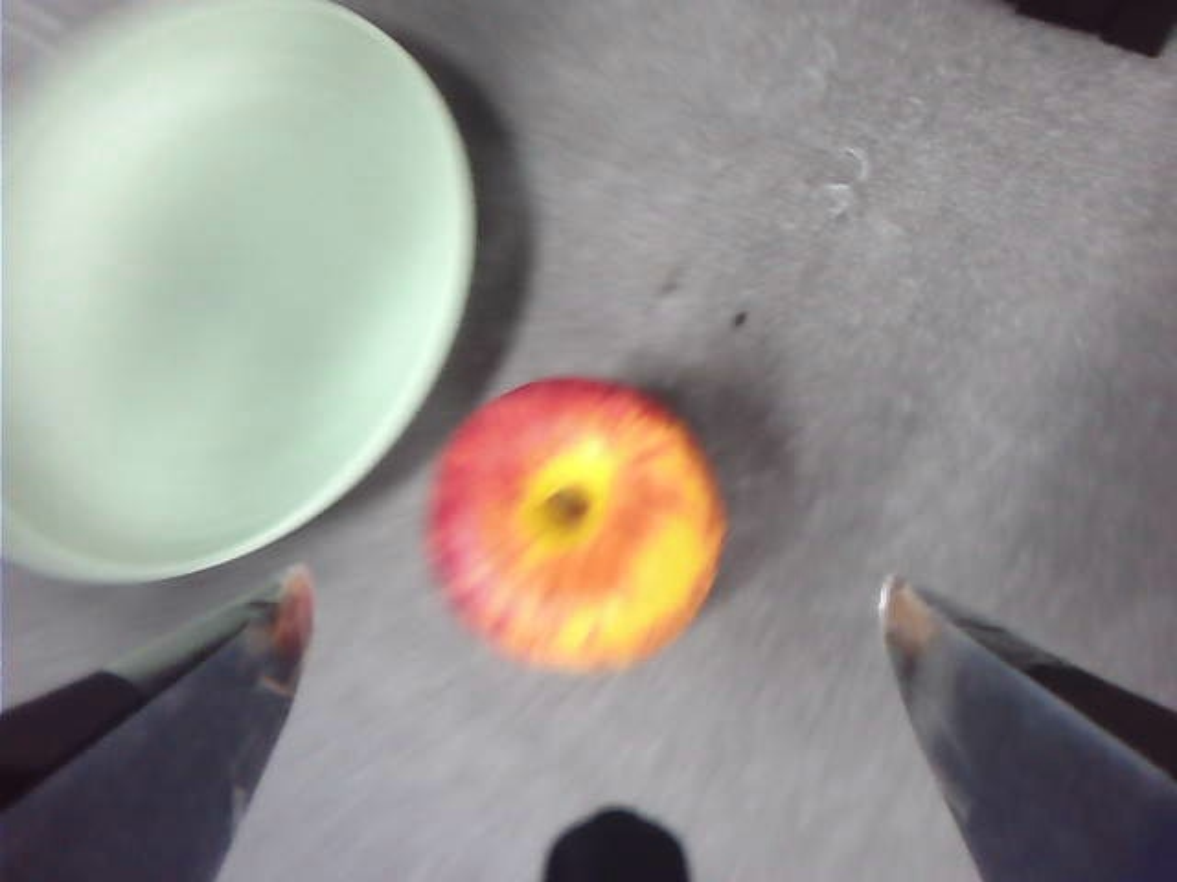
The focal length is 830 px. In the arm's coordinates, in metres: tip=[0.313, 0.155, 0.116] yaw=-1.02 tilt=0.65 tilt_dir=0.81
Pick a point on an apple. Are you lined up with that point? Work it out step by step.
Apple: at (578, 522)
Where the gripper would land if lowered vertically: (639, 611)
Gap right in the picture ≈ -0.013 m
Gap up in the picture ≈ 0.019 m
Picture right, in the arm's axes = (cos(yaw), sin(yaw)) = (cos(-1.02), sin(-1.02)) = (0.523, -0.852)
Picture up, in the arm's axes = (-sin(yaw), cos(yaw)) = (0.852, 0.523)
Move = gap right × picture right + gap up × picture up = -0.013 × (0.523, -0.852) + 0.019 × (0.852, 0.523) = (0.009, 0.021) m
Target = tip + move = (0.313, 0.155) + (0.009, 0.021) = (0.322, 0.176) m
Distance to move = √(0.009² + 0.021²) = 0.023 m
Lined up (within 0.02 m)? 0.023 ≥ 0.02, so no
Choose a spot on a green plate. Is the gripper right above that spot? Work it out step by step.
Green plate: at (239, 203)
Where the gripper would land if lowered vertically: (639, 611)
Gap right in the picture ≈ -0.150 m
Gap up in the picture ≈ 0.144 m
Picture right, in the arm's axes = (cos(yaw), sin(yaw)) = (cos(-1.02), sin(-1.02)) = (0.523, -0.852)
Picture up, in the arm's axes = (-sin(yaw), cos(yaw)) = (0.852, 0.523)
Move = gap right × picture right + gap up × picture up = -0.150 × (0.523, -0.852) + 0.144 × (0.852, 0.523) = (0.044, 0.203) m
Target = tip + move = (0.313, 0.155) + (0.044, 0.203) = (0.357, 0.358) m
Distance to move = √(0.044² + 0.203²) = 0.208 m
Lined up (within 0.02 m)? 0.208 ≥ 0.02, so no
